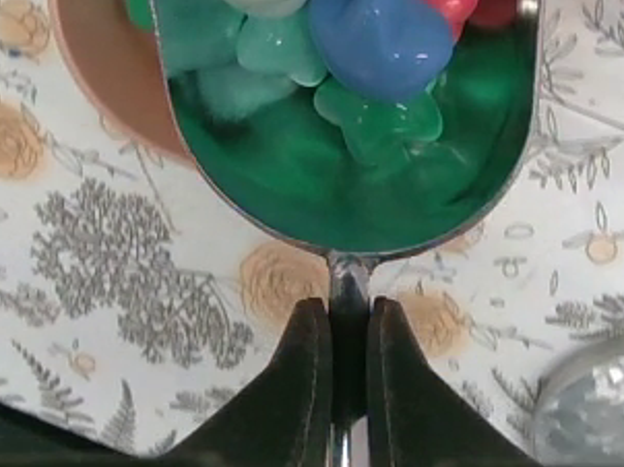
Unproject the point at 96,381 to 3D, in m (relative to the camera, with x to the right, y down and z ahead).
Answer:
(-0.081, 0.055, 0.311)

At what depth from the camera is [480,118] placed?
0.123m

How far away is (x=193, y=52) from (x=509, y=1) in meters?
0.048

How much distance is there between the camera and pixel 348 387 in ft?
0.389

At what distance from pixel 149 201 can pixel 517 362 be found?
13.3 centimetres

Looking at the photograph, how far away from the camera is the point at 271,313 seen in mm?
278

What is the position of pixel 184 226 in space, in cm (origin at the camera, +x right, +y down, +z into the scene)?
(-4.1, -0.2, 26.6)

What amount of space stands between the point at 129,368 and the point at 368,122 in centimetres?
20.7

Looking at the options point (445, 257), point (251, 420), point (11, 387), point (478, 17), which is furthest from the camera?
point (11, 387)

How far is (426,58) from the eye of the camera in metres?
0.115

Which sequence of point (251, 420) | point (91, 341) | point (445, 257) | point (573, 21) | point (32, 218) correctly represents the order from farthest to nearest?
point (91, 341), point (32, 218), point (445, 257), point (573, 21), point (251, 420)

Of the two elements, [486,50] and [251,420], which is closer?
[251,420]

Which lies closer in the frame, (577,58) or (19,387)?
(577,58)

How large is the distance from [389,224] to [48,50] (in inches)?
6.11

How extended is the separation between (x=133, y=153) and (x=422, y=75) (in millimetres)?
157

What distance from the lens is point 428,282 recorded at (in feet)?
0.854

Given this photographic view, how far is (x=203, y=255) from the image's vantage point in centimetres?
27.1

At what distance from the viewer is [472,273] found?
25.6cm

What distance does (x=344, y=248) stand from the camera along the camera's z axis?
0.125 meters

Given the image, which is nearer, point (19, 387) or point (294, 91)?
point (294, 91)

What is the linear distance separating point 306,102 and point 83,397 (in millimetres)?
224

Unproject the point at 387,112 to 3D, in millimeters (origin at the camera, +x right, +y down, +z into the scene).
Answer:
(11, -18, 122)

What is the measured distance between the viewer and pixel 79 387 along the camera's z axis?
1.028 ft
